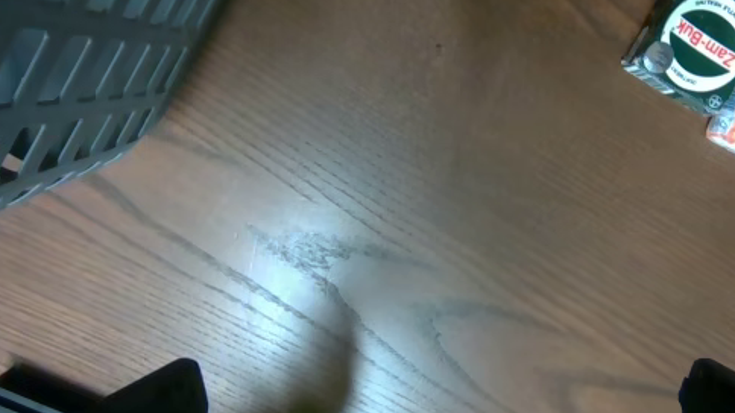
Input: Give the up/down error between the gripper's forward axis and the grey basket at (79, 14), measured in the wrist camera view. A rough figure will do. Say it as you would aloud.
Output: Up: sixty-one millimetres.
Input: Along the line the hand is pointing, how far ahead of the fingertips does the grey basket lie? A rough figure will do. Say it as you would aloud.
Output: One hundred four millimetres.
